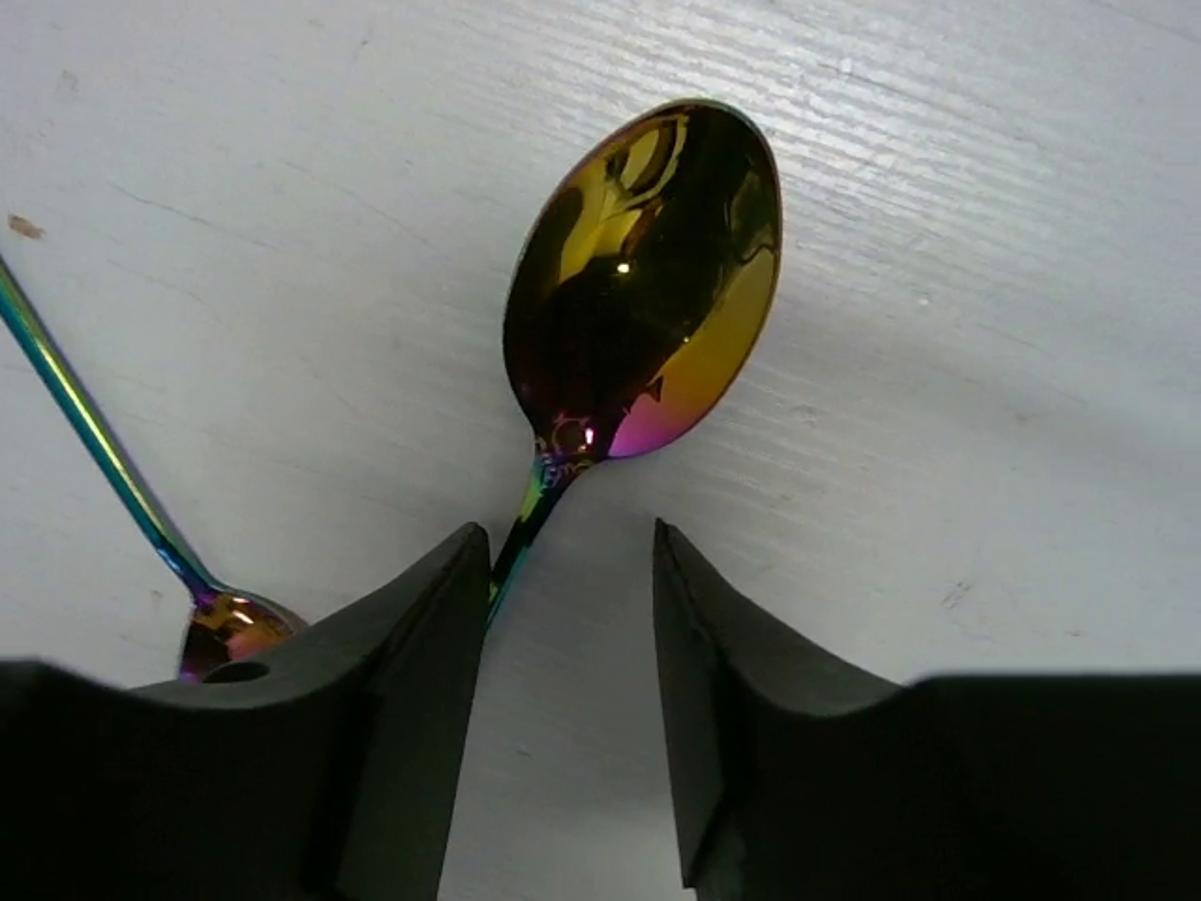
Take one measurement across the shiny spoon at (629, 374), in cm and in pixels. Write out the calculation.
Actual size ≈ 3.7 cm
Opposite edges: (506, 308), (704, 415)
Size in the image = √((704 − 506)² + (415 − 308)²) = 225 px
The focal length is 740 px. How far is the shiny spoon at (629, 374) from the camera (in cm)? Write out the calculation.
Depth = focal length × actual size / size in the image = 740 × 3.7 / 225 = 12.2 cm
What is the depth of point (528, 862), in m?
0.172
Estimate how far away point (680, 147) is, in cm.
10.9
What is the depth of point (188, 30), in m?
0.129
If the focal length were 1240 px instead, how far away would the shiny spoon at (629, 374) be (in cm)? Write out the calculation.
Depth = focal length × actual size / size in the image = 1240 × 3.7 / 225 = 20.4 cm
